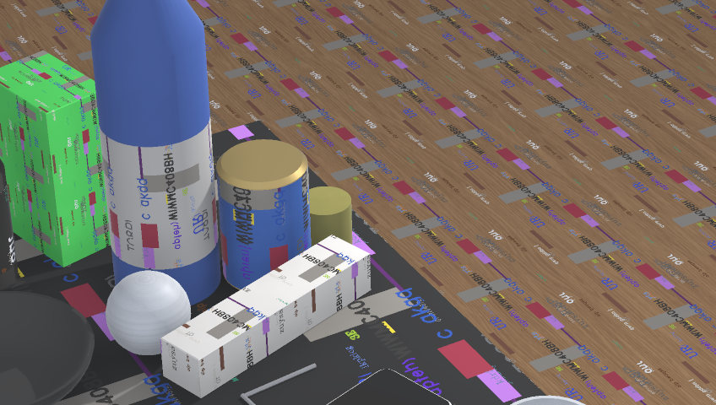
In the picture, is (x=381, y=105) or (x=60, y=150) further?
(x=381, y=105)

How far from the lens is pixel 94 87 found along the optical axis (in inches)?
68.56

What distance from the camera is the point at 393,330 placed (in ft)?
5.59

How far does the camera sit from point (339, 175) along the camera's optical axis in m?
3.04

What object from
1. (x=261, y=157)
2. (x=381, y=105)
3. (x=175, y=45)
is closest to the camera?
(x=175, y=45)

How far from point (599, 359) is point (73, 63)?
1.09 meters

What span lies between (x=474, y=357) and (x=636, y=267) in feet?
3.92

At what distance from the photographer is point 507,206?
116.81 inches

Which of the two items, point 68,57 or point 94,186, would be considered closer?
point 94,186

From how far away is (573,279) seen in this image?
281.3cm

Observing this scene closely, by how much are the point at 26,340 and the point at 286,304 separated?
209 millimetres

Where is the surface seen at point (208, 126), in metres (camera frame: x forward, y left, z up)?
(1.680, 0.118, 0.060)

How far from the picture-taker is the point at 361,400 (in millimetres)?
1615

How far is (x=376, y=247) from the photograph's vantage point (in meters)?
1.80

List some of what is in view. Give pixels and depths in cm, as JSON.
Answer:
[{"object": "can", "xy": [262, 208], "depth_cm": 169.7}]

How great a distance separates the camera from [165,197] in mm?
1676

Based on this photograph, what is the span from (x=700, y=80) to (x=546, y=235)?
49.7 centimetres

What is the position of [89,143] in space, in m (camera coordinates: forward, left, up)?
(1.752, 0.220, 0.048)
